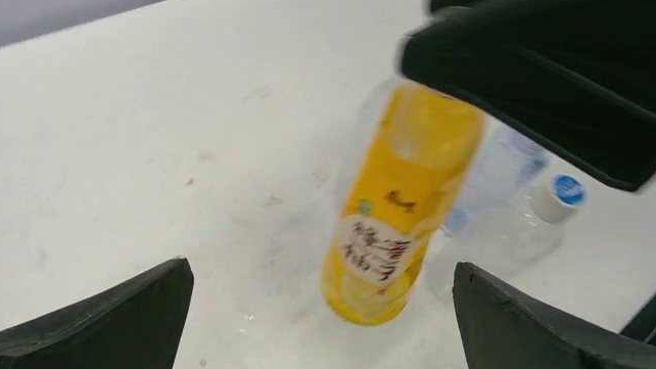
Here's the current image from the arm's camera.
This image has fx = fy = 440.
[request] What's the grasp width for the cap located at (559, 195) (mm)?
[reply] about 37 mm
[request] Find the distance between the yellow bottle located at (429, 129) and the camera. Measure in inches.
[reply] about 6.5 in
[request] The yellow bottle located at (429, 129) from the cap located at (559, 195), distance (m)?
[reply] about 0.190 m
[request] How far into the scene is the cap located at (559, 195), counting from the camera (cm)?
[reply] about 31.0 cm
